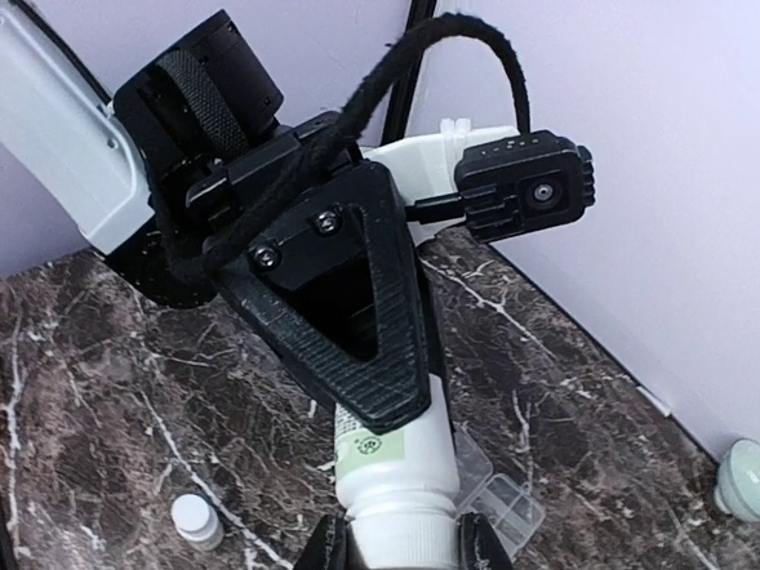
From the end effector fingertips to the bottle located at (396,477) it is 0.7 inches.
